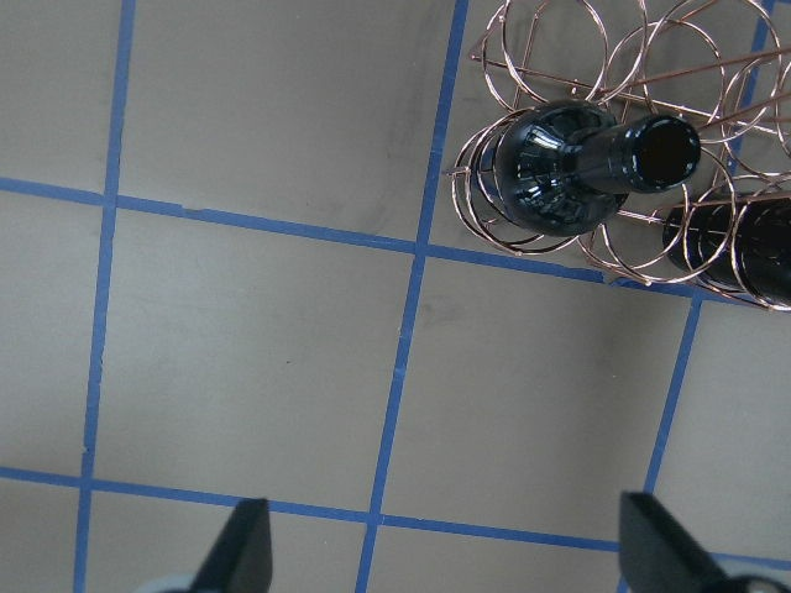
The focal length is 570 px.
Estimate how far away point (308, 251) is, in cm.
45.7
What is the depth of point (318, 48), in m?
0.43
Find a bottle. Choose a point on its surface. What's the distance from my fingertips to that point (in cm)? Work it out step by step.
Where the fingertips would meet: pixel (440, 503), depth ≈ 16.0 cm
Bottle: pixel (564, 166), depth ≈ 27.9 cm
Forward = object depth − fingertip depth = 27.9 − 16.0 = 11.9 cm
Right of the fingertips ≈ 6.9 cm
Down from the fingertips ≈ -12.1 cm
Total distance = √(forward² + right² + down²) = √(11.9² + 6.9² + (-12.1)²) = 18.3 cm
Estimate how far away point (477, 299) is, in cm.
47.0
